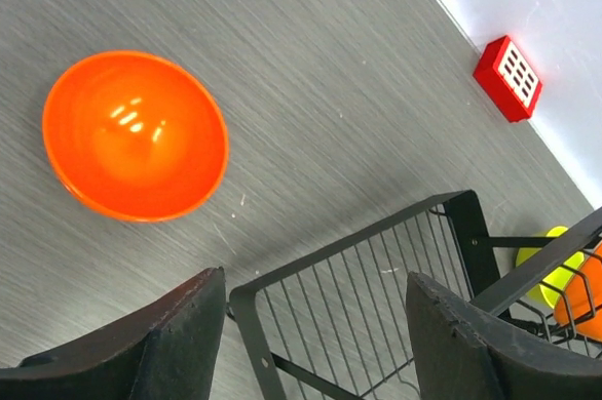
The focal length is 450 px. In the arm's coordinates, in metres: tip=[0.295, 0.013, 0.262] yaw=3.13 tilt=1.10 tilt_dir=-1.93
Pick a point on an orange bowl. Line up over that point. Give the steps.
Orange bowl: pixel (135, 131)
Spot straight below the gripper: (144, 277)
Offset right in the picture ≈ -0.020 m
Offset up in the picture ≈ 0.105 m
Picture right, in the arm's axes = (cos(yaw), sin(yaw)) = (cos(3.13), sin(3.13)) = (-1.000, 0.012)
Picture up, in the arm's axes = (-sin(yaw), cos(yaw)) = (-0.012, -1.000)
Move = offset right × picture right + offset up × picture up = -0.020 × (-1.000, 0.012) + 0.105 × (-0.012, -1.000) = (0.019, -0.105) m
Goal = tip + move = (0.295, 0.013) + (0.019, -0.105) = (0.314, -0.092) m
Length of the move = √(0.019² + (-0.105)²) = 0.107 m
Lined up before the move (within 0.02 m)? 0.107 ≥ 0.02, so no
